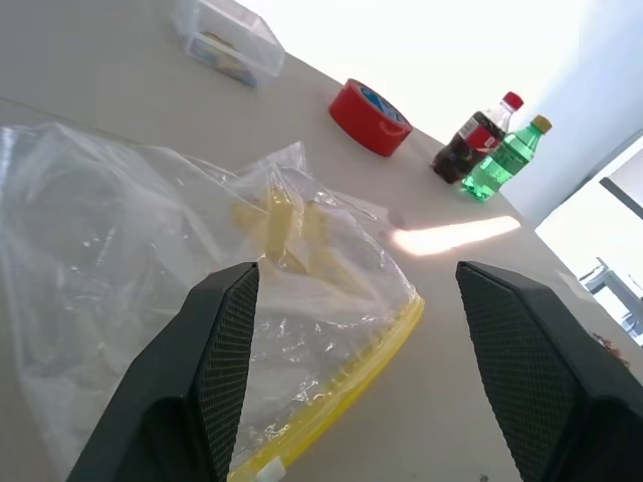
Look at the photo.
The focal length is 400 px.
Query: Estimate the distance that separates pixel (x=191, y=31) and pixel (x=149, y=357). Report lengths in inches. Digits only.
Result: 15.7
Query: How much distance separates the camera from pixel (x=355, y=87) (inches)? Digits only.
Result: 21.2
Query: Distance of pixel (x=191, y=31) from the lens (inches)? Digits only.
Result: 15.0
Query: Depth of pixel (x=226, y=400) from the viewer (inches)? Digits only.
Result: 2.8
